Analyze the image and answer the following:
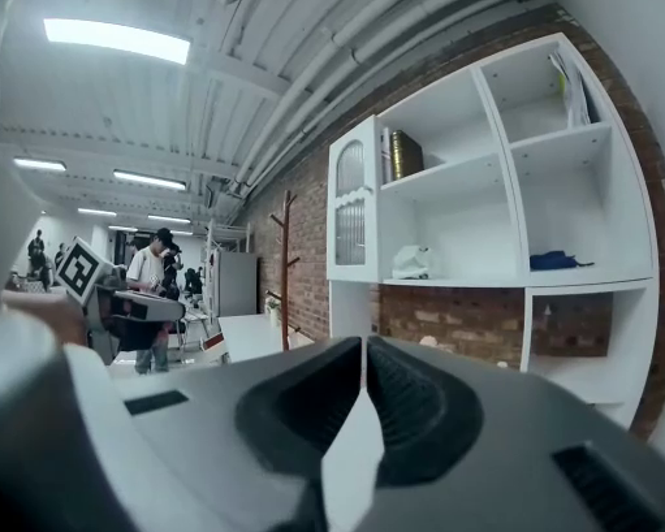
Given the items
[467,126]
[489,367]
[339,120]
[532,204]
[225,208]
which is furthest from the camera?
[225,208]

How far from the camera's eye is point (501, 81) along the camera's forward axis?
305mm

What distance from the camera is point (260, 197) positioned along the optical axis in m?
2.949

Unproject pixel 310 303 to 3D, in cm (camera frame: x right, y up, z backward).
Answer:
(-18.1, -30.7, -160.6)

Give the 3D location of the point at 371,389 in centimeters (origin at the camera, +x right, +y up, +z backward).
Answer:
(2.0, -7.2, -10.4)

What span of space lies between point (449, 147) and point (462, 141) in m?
0.059

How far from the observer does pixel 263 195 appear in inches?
112.50

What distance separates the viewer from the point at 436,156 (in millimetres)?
663

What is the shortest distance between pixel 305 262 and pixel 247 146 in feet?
6.523

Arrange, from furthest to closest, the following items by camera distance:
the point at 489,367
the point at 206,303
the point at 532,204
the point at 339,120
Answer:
the point at 206,303 > the point at 339,120 > the point at 532,204 > the point at 489,367

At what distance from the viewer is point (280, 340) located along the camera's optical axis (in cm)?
152.8

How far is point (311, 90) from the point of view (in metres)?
1.306

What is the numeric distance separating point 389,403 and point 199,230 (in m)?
5.688

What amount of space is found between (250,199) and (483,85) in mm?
3877

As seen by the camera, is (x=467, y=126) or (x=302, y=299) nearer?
(x=467, y=126)

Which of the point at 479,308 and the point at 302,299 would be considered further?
the point at 302,299

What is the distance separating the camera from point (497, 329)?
55.8 centimetres

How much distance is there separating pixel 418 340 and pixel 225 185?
12.955 ft

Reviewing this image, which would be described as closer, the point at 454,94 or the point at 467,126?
the point at 454,94

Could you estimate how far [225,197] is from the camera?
340.7 cm

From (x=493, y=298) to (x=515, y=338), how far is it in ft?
0.556

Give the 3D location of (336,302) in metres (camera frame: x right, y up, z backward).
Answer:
(0.016, -0.160, -0.862)

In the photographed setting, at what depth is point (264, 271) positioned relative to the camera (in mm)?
2570
